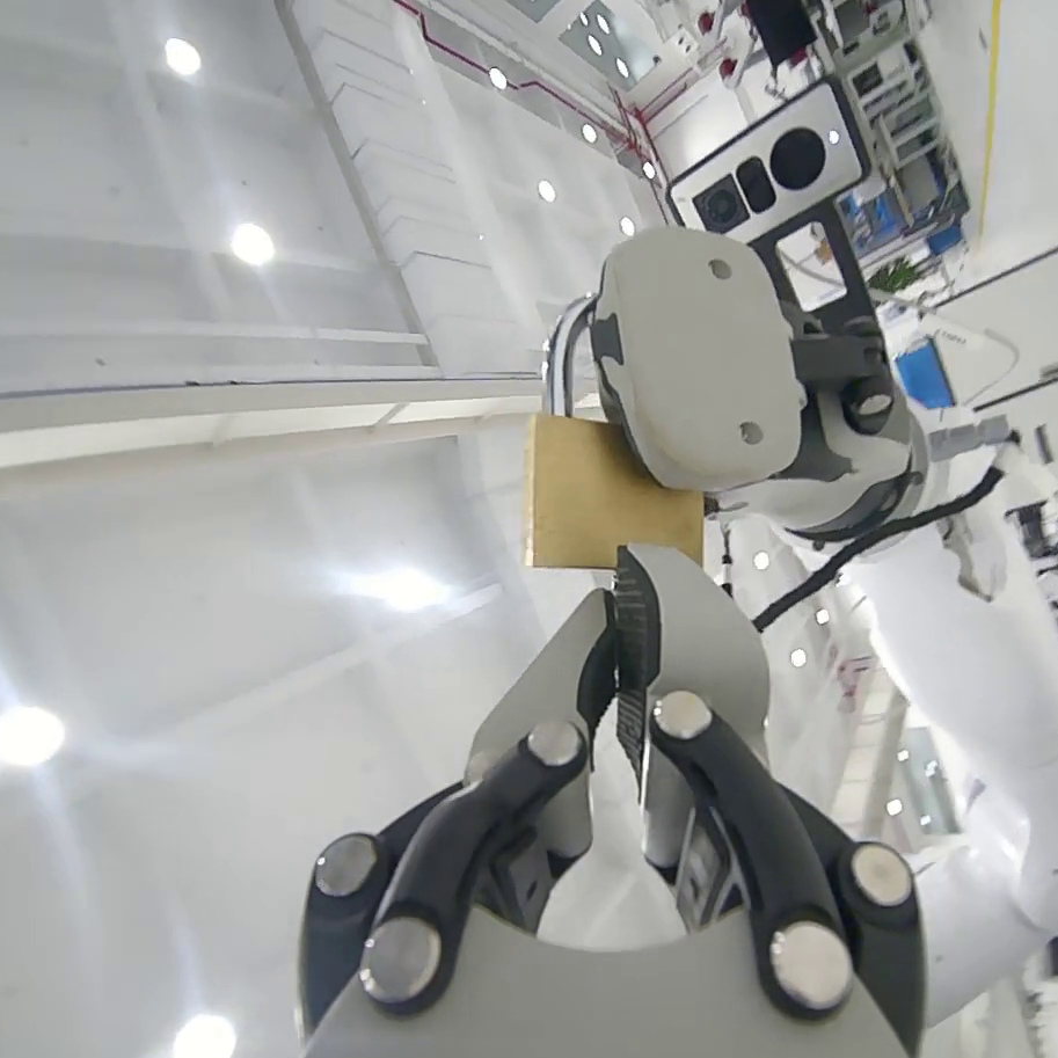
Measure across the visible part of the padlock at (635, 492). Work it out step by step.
True span ≈ 4.0 cm
Edge pixels: (525, 491), (700, 494)
Apparent span = √((700 - 525)² + (494 - 491)²) = 175 px
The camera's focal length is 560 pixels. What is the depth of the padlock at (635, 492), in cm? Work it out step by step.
Depth = focal length × true span / apparent span = 560 × 4.0 / 175 = 12.8 cm
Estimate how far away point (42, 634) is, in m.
2.199
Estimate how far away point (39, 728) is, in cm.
212.4
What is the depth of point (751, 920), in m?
0.061
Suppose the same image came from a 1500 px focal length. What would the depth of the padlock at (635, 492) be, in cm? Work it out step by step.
Depth = focal length × true span / apparent span = 1500 × 4.0 / 175 = 34.3 cm
